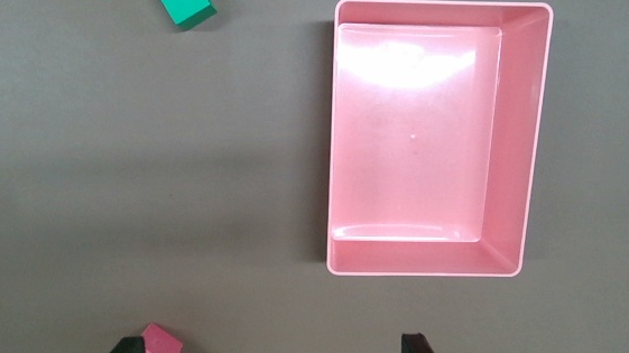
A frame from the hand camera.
Question: How wide does the pink bin measure (mm)?
Answer: 253

Question: What is the distance between the camera and the green cube located at column 190, row 7 (mm)?
Answer: 516

Question: Could you estimate how far the pink bin is from the camera (mm)?
Answer: 584

